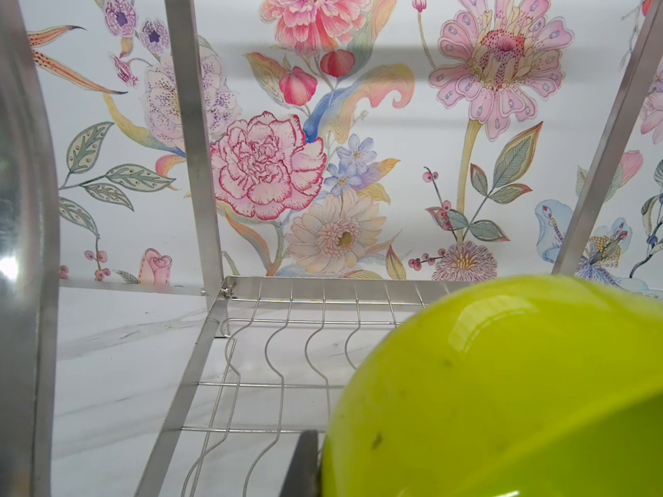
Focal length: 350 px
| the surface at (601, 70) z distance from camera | 40.9 cm |
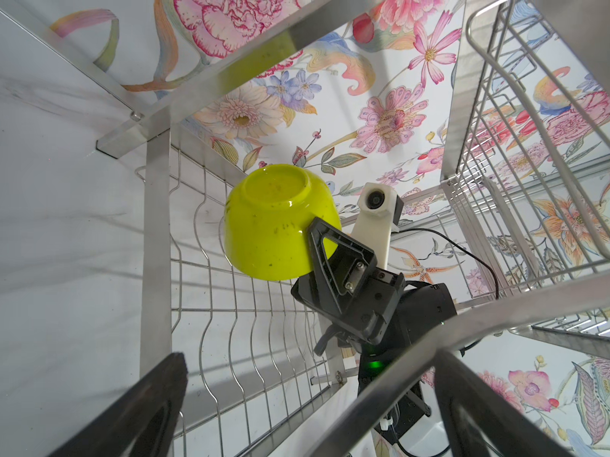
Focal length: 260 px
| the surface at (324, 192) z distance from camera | 21.9 cm |
